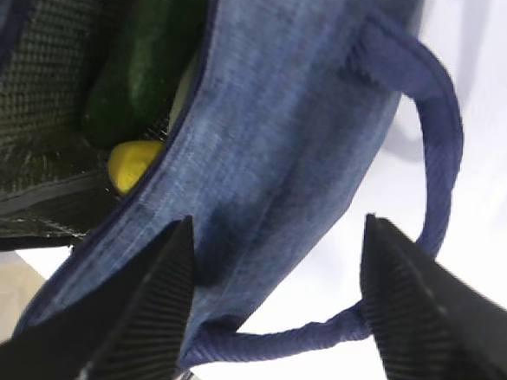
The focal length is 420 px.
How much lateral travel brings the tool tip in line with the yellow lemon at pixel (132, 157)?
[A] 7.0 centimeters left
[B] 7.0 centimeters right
[A] 7.0 centimeters left
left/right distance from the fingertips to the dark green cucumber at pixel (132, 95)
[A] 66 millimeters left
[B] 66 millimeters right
[A] 66 millimeters left
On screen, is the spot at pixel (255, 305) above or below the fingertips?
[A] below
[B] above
[A] below
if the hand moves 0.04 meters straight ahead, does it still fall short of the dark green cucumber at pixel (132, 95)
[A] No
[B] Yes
[B] Yes
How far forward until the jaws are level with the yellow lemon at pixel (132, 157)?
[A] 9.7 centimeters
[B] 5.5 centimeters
[A] 9.7 centimeters
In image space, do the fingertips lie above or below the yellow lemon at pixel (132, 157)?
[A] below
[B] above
[A] below
